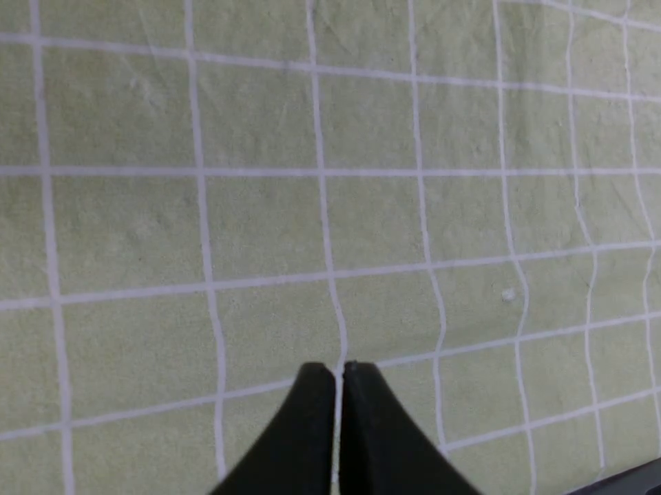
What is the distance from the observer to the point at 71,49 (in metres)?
0.189

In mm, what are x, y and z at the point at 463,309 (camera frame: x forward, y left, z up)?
(262, -56, -26)

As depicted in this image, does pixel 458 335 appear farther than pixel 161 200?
Yes

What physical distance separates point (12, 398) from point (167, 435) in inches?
1.84

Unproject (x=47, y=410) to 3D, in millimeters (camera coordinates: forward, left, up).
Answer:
(180, 82, -47)

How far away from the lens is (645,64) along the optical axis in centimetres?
33.8

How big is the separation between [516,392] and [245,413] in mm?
129

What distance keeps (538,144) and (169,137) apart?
174 mm

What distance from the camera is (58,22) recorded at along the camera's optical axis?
188 millimetres

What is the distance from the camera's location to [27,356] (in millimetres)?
178

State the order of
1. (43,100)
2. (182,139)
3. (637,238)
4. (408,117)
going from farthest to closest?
(637,238) > (408,117) > (182,139) > (43,100)

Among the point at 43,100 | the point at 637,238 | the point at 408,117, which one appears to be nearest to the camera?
the point at 43,100

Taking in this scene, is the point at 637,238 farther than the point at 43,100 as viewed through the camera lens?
Yes

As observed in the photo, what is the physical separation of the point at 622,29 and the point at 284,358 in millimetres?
253

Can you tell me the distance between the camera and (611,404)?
0.307m

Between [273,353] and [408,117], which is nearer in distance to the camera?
[273,353]

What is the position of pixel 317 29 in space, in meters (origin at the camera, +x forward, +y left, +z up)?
(0.233, 0.005, 0.081)

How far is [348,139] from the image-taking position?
0.238 m

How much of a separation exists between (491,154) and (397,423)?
0.676ft

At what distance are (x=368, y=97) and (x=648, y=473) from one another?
24.0 centimetres

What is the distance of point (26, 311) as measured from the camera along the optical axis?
0.179m

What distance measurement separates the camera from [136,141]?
19.8 cm

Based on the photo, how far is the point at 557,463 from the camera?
0.937 ft
